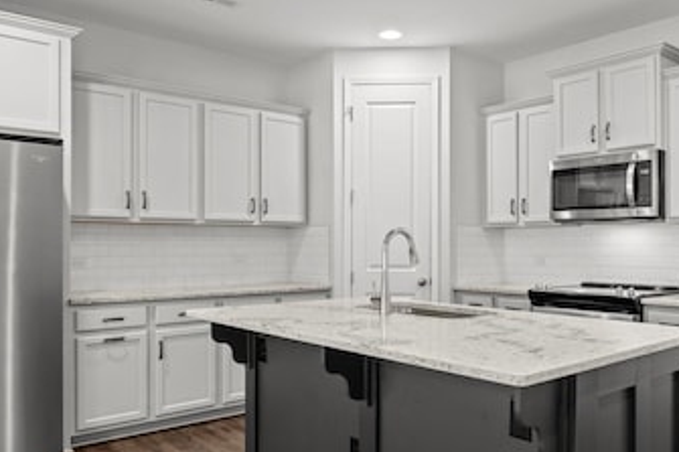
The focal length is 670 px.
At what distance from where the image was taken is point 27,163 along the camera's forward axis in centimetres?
365

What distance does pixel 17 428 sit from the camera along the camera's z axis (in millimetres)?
3605

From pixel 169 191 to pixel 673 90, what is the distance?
133 inches

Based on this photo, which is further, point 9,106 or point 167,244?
point 167,244

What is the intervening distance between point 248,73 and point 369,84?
108 cm

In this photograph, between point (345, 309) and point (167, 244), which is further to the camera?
point (167, 244)

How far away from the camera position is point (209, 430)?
14.5 feet

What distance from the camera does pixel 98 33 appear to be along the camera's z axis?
488 centimetres

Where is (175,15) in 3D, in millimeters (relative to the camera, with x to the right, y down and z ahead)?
(-1078, -1400, 4620)

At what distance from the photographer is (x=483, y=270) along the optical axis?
527 cm

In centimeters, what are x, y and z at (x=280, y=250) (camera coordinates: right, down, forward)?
(-48, 21, 564)

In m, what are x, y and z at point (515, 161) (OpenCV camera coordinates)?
(1.36, -0.50, 5.02)

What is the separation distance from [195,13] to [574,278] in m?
3.28

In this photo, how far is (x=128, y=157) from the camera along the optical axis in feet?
15.1

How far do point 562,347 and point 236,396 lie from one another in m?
3.22

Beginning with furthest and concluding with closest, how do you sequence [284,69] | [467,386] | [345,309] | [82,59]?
1. [284,69]
2. [82,59]
3. [345,309]
4. [467,386]

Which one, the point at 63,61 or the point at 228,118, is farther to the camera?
the point at 228,118

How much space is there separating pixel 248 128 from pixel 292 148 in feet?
1.35

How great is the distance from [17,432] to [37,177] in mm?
1340

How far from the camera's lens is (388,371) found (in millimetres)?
2467

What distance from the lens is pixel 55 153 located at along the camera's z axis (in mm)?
3753

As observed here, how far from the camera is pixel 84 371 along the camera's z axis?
4.09 m

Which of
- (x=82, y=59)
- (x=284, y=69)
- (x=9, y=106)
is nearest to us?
(x=9, y=106)
